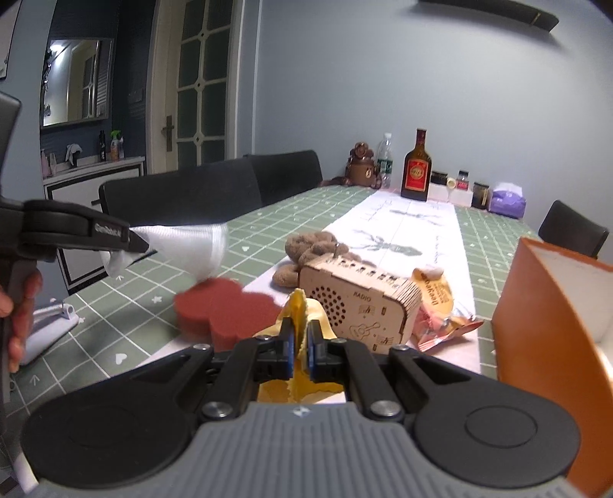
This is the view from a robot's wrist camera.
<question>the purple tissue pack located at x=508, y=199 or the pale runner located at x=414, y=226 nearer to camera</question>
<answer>The pale runner, it seems.</answer>
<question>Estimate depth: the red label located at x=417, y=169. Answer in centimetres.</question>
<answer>The camera is 87.2 cm from the red label located at x=417, y=169.</answer>
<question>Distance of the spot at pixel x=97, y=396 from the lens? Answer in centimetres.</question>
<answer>That's 5.1 cm.</answer>
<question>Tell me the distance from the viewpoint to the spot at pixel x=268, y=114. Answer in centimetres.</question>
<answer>120.2 cm or so.</answer>
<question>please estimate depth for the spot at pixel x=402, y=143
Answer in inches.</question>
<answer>Roughly 39.6 in.</answer>
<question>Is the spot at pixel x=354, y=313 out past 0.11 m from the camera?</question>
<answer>yes</answer>
